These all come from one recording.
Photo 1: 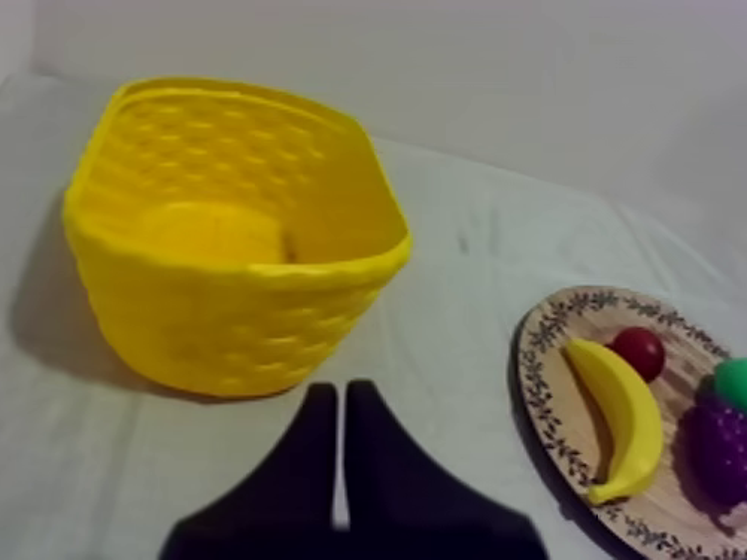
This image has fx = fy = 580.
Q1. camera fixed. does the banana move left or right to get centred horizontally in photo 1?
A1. Left.

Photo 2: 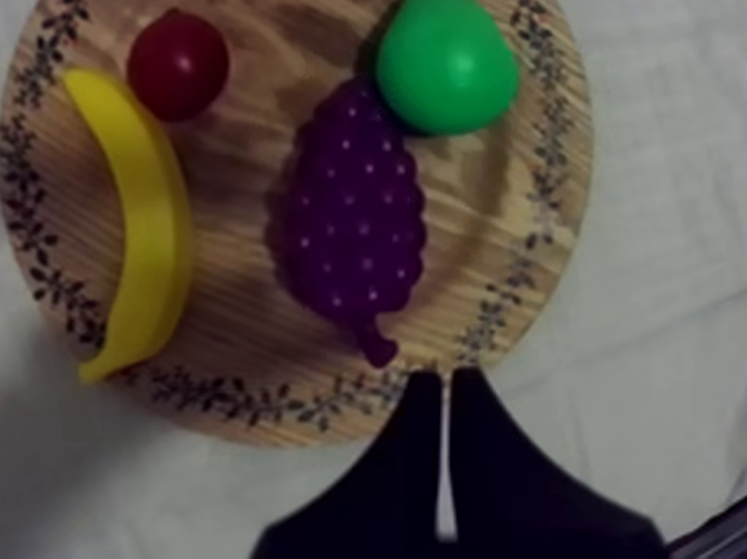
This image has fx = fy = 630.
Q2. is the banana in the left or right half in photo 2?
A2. Left.

